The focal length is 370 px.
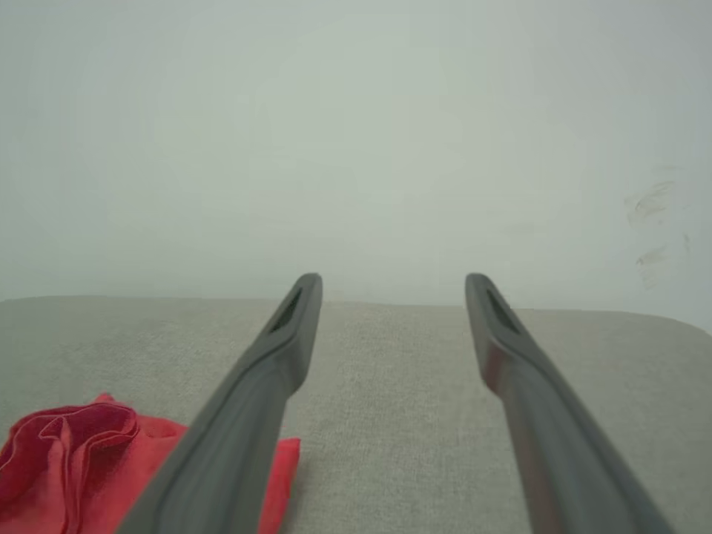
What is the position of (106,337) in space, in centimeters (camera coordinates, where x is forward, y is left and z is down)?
(46.5, 30.3, 8.6)

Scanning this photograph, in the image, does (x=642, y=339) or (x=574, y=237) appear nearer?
(x=642, y=339)

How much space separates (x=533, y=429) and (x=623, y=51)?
617mm

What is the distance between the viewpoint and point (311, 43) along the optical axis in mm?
555

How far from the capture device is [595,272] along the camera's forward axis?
1.895 ft

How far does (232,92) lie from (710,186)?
0.770 metres

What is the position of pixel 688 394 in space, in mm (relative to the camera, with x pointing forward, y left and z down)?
(297, -303, 117)

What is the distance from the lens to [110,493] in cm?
23.2

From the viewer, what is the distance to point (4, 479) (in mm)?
216

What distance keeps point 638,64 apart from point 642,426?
48.6 centimetres

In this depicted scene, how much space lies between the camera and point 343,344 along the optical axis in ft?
1.330

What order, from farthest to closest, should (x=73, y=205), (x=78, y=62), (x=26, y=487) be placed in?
(x=73, y=205) > (x=78, y=62) > (x=26, y=487)

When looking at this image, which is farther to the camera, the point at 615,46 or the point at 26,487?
the point at 615,46

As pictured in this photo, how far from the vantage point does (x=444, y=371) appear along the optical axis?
34.6cm

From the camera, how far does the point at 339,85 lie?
56.8cm

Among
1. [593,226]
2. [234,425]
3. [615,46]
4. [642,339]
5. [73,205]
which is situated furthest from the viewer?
[73,205]

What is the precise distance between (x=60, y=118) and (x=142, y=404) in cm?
65.2

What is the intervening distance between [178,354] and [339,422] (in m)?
0.213

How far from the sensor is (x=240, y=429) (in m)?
0.066

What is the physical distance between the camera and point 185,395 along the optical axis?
1.140ft

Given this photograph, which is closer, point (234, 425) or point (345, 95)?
point (234, 425)

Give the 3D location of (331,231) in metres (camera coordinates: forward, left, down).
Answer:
(0.659, 0.043, -0.064)

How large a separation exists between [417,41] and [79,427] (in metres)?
0.580
